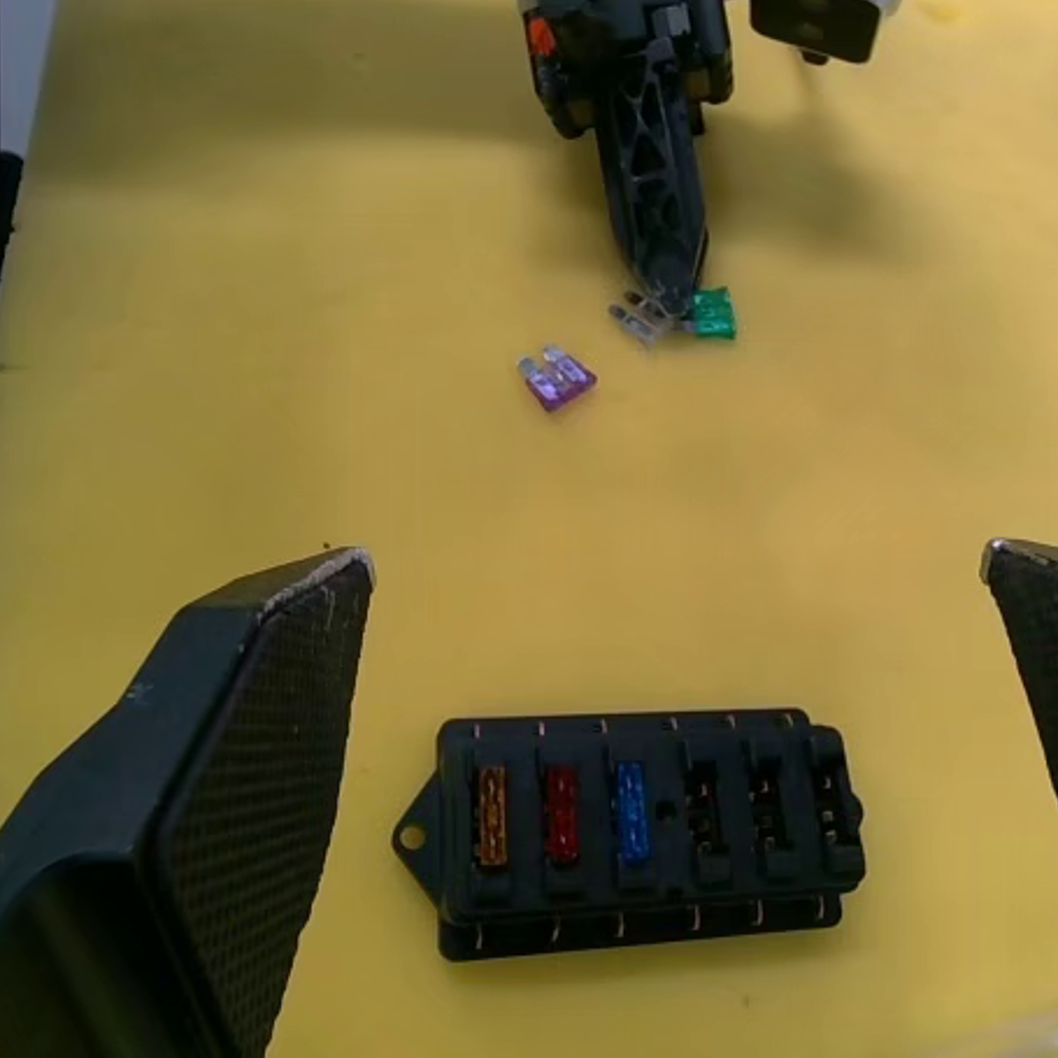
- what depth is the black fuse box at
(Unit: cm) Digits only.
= 19.3
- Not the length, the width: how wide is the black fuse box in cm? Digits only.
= 4.9
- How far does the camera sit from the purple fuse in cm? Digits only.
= 27.5
